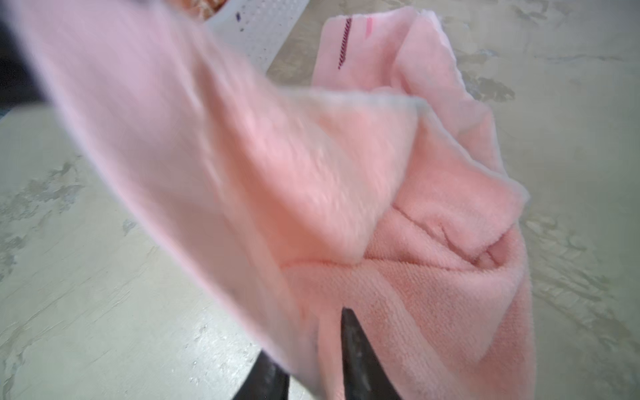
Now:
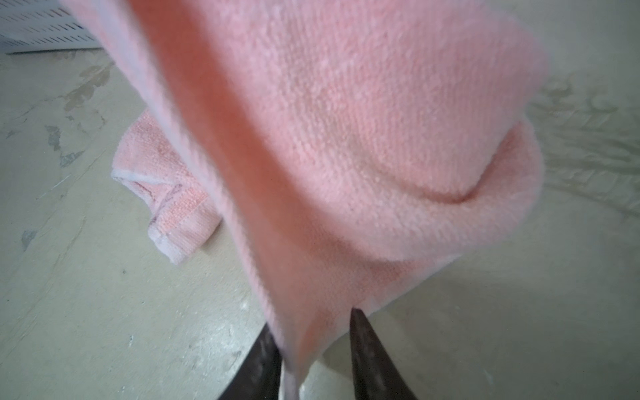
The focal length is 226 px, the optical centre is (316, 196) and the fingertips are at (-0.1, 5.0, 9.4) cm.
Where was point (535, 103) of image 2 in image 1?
[530, 228]
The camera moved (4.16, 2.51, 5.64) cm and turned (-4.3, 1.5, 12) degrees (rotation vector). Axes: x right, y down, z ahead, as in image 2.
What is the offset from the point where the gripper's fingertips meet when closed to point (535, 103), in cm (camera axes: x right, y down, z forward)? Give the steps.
In image 1: (530, 228)
Lens distortion: small, but non-square pixels can throw off triangulation
Estimated depth ≈ 13.0 cm
Right of the camera ≈ 12.7 cm
Down from the camera ≈ -5.1 cm
Offset = (right, down, depth) − fingertips = (12.7, -5.1, 13.0) − (-0.1, 5.0, 9.4) = (12.8, -10.1, 3.6) cm
Between the fingers? no
